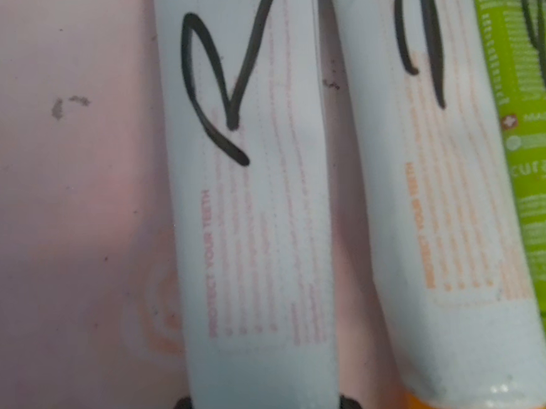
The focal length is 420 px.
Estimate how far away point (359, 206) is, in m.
0.12
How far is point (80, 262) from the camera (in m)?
0.10
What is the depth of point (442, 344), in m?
0.09
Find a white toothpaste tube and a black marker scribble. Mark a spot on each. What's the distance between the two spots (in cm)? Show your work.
White toothpaste tube: pixel (447, 255), depth ≈ 9.0 cm
Black marker scribble: pixel (192, 25), depth ≈ 10.1 cm
Gap across the image ≈ 7.5 cm
Depth gap = 10.1 − 9.0 = 1.1 cm
Straight-line distance = √(gap across the image² + depth gap²) = √(7.5² + 1.1²) = 7.6 cm
